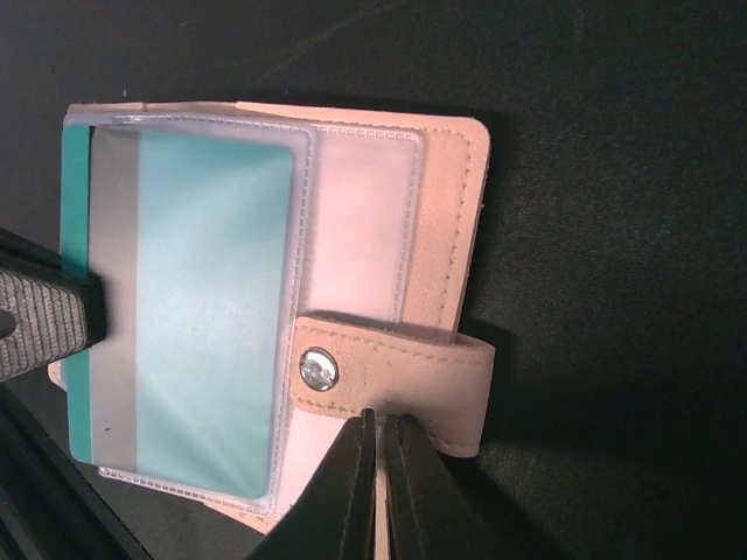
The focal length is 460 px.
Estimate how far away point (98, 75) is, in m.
0.17
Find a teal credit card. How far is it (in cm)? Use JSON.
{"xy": [177, 216], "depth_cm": 10.4}
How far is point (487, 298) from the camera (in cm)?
9.0
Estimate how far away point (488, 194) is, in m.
0.09
